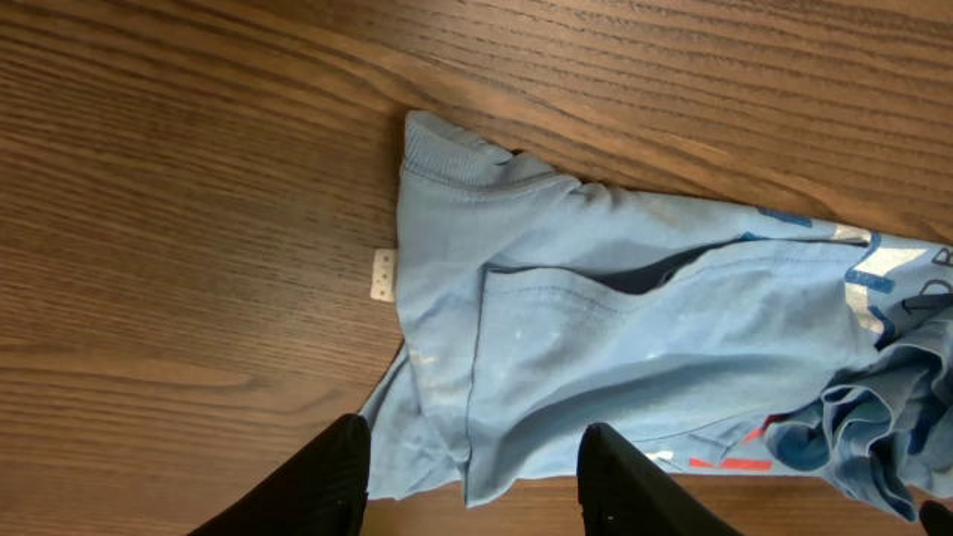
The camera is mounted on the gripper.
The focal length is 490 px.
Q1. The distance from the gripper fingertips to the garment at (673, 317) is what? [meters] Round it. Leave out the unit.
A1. 0.16

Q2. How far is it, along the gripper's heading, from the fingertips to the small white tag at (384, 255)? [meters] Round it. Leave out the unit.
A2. 0.12

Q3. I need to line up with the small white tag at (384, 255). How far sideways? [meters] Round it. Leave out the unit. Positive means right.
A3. -0.04

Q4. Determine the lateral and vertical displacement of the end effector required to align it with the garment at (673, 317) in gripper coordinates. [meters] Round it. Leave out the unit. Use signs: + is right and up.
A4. 0.09, -0.05

